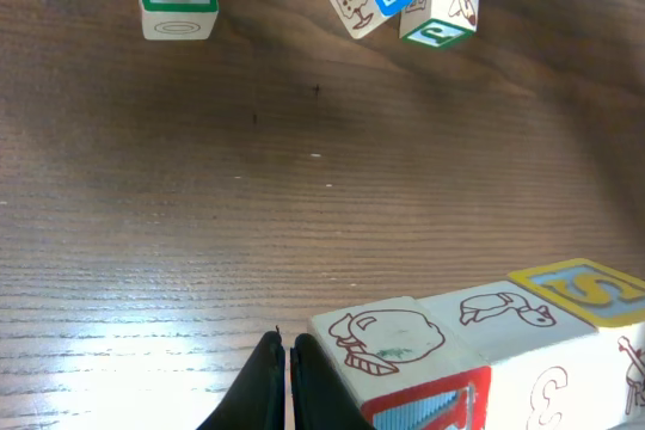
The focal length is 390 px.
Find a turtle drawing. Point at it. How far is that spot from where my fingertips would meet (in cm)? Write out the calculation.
Where the fingertips would meet: pixel (286, 353), depth ≈ 9.5 cm
Turtle drawing: pixel (387, 338), depth ≈ 8.4 cm
Forward = object depth - fingertip depth = 8.4 - 9.5 = -1.1 cm
Right of the fingertips ≈ 2.2 cm
Down from the fingertips ≈ -0.7 cm
Distance = √(forward² + right² + down²) = √((-1.1)² + 2.2² + (-0.7)²) = 2.6 cm
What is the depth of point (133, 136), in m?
0.177
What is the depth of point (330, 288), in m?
0.217
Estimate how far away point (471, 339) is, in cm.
8.3
